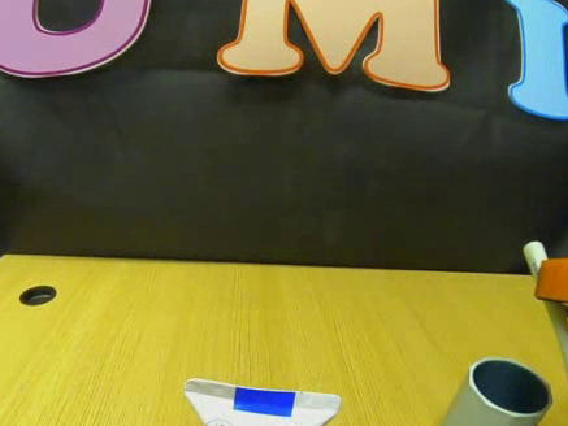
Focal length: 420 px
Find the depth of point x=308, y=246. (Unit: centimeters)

Approx. 64.9 cm.

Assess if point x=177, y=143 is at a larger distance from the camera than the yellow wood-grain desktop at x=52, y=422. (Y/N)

Y.

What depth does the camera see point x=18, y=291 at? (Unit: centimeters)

Approx. 48.0 cm.

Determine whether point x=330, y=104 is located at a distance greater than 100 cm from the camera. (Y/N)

N.

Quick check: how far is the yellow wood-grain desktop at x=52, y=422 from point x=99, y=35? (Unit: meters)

Approx. 0.525 m.

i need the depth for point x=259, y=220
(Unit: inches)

Approx. 24.6 in.

